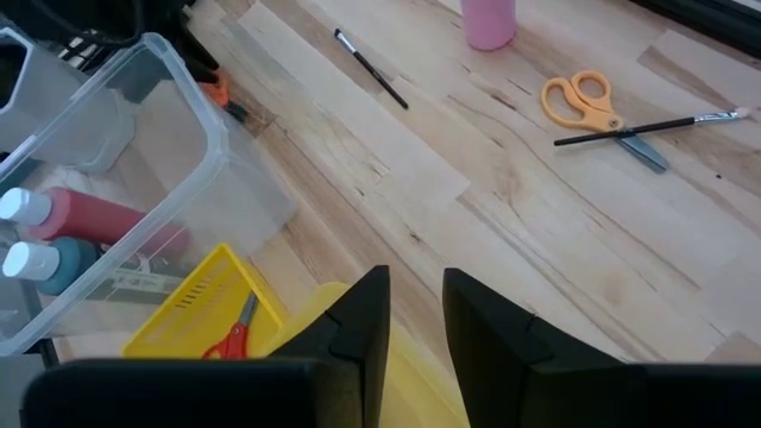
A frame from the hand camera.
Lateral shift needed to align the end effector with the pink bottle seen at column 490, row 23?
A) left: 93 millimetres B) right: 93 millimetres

B) right: 93 millimetres

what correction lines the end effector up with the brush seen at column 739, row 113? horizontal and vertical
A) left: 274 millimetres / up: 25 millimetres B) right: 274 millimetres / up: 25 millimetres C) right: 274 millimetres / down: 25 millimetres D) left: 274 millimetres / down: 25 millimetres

B) right: 274 millimetres / up: 25 millimetres

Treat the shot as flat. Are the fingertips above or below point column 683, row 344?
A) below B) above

B) above

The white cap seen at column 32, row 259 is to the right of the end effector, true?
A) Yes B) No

B) No

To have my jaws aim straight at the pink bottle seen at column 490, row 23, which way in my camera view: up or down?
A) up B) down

A) up

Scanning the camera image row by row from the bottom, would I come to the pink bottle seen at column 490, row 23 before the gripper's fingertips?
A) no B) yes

A) no

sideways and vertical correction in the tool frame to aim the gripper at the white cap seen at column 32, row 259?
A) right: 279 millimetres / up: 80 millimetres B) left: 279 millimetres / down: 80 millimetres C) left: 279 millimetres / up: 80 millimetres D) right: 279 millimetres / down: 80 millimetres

B) left: 279 millimetres / down: 80 millimetres

